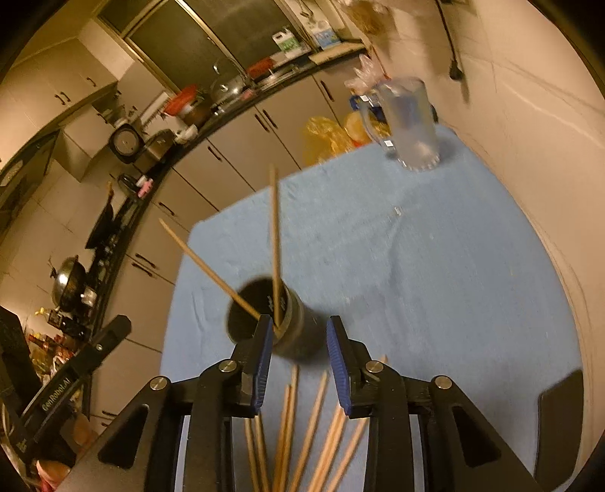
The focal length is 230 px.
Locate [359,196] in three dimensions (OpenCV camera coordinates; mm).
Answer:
(104, -108, 370)

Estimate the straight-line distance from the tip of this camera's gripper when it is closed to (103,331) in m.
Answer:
0.16

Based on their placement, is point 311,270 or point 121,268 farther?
point 121,268

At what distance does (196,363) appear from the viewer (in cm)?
35.8

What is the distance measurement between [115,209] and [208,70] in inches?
50.61

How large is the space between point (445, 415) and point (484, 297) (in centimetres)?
22.5

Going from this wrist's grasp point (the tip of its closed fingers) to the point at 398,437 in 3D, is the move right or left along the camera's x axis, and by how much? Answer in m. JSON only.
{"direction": "right", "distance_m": 0.026}

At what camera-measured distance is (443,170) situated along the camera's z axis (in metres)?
0.31

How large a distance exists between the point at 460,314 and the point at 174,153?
1735mm

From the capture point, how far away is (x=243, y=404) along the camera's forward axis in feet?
0.22

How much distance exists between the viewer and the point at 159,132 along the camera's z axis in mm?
1271

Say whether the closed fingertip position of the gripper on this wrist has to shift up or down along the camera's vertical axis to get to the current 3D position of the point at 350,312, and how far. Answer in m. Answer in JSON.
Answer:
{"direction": "down", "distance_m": 0.027}

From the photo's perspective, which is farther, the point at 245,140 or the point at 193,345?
the point at 245,140

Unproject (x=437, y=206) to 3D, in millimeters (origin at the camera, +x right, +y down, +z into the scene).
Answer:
(202, -80, 286)

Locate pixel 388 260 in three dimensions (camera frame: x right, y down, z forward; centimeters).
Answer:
(11.8, -0.1, 28.8)

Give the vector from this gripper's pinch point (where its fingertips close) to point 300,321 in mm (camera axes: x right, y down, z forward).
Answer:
(1, 22, 91)

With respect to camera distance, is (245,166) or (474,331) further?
(245,166)

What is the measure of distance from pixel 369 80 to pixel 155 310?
1.47 metres

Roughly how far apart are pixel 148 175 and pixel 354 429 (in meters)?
1.78

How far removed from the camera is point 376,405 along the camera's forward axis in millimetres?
60

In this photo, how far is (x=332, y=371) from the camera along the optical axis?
0.25 m

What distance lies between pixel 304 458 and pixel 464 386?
0.20 m

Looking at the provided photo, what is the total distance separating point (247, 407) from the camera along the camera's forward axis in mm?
67

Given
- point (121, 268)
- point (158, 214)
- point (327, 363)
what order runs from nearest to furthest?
point (327, 363) < point (121, 268) < point (158, 214)

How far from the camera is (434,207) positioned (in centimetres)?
28.8

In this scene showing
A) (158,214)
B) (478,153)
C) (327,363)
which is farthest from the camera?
(158,214)

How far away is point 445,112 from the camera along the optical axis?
0.50m
